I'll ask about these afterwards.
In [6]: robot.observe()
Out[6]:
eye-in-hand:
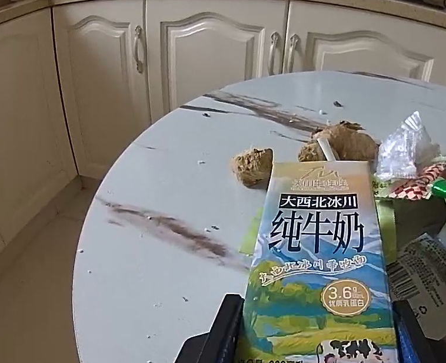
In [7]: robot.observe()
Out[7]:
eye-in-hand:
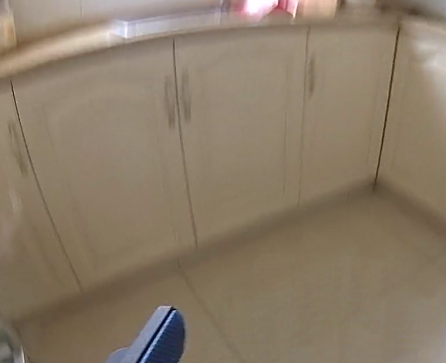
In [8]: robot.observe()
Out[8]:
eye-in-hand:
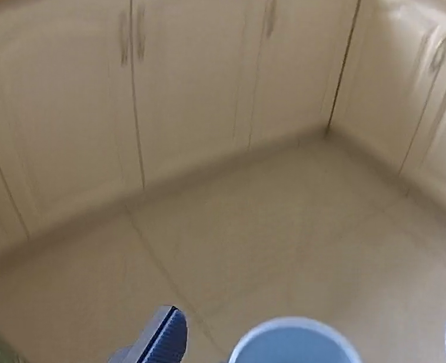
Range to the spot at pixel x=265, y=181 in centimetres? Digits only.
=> 149.4
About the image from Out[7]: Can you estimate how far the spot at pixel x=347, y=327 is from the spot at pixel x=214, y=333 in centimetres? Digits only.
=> 40.4
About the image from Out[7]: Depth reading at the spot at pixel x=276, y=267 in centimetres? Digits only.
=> 128.8
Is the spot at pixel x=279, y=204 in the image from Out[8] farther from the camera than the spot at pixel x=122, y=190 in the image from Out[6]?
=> yes
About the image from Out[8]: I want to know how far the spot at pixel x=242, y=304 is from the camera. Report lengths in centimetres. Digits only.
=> 105.9
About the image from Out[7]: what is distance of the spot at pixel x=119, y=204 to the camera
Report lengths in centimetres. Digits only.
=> 113.3
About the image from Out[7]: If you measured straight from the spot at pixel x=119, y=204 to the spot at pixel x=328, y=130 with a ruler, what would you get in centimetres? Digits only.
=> 80.7
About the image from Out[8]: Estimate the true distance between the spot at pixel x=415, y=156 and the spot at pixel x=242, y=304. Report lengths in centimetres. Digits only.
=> 94.4
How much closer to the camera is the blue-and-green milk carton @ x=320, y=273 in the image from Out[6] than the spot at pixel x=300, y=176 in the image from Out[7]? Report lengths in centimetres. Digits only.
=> 131.2
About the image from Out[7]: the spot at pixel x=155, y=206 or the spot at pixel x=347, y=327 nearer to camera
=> spot at pixel x=347, y=327
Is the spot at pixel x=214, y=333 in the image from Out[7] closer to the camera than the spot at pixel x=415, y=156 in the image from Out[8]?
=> yes
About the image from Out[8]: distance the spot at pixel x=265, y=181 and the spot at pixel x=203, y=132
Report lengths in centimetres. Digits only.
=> 32.6
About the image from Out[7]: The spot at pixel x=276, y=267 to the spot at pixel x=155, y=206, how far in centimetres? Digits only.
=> 46.8
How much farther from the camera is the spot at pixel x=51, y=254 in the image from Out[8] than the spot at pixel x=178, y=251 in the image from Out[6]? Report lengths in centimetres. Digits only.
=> 93.8
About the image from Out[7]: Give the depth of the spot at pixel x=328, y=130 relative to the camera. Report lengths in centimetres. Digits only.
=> 139.2
